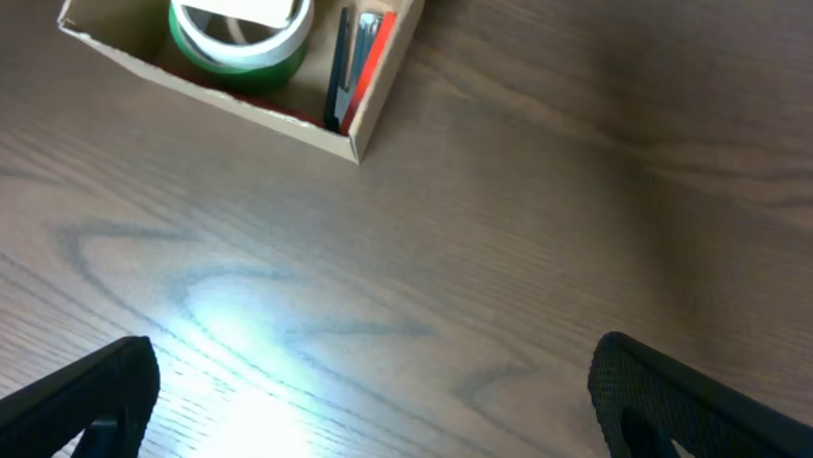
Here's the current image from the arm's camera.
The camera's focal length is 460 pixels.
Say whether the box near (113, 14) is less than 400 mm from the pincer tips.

yes

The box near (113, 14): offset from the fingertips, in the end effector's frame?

left: 174 mm / up: 59 mm / forward: 254 mm

